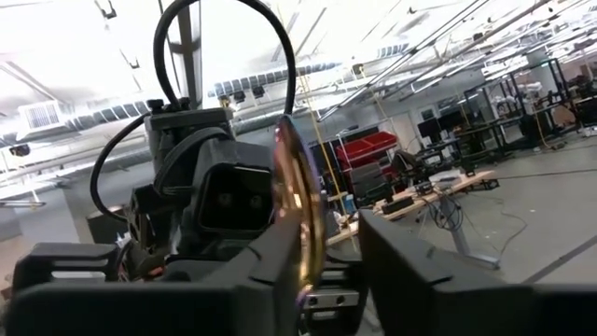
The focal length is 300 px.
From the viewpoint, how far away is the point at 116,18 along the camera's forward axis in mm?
2709

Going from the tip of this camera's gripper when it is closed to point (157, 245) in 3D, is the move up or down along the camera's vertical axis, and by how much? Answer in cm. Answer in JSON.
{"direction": "down", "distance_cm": 4.8}

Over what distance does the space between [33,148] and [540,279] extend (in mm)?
5548

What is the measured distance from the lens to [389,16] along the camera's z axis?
423.8 cm

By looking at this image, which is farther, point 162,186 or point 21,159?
point 21,159

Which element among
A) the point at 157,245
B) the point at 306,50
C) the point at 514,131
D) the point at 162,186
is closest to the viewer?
the point at 162,186

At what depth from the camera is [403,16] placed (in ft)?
14.364

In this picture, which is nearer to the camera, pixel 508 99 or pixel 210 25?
pixel 210 25

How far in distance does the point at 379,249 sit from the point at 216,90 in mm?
4462

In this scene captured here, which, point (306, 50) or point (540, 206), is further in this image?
point (306, 50)

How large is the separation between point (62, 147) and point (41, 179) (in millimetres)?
669

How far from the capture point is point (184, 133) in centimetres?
21.6

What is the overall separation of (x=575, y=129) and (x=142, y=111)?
6.804 m

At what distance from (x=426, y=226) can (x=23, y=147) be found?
208.04 inches

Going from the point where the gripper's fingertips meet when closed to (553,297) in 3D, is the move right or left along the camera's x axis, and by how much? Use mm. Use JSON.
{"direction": "right", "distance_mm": 18}

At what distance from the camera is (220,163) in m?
0.169

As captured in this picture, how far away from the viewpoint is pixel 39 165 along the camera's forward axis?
385.3cm

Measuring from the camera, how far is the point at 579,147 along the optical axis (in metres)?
4.852

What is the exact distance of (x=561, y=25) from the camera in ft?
16.321

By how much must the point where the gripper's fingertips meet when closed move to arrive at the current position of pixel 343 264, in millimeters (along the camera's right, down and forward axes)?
(18, 44, 91)

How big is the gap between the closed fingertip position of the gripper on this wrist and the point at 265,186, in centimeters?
7.7

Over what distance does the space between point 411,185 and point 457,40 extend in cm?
351.6

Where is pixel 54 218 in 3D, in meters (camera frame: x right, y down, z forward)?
(-3.754, 0.745, 4.551)

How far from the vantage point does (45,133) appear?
11.387 ft

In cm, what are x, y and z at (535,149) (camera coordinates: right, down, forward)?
(420.2, -36.2, 531.4)

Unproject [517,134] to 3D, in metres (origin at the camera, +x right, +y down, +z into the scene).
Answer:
(3.793, -0.616, 5.214)

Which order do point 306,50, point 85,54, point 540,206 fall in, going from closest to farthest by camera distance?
point 85,54 < point 540,206 < point 306,50
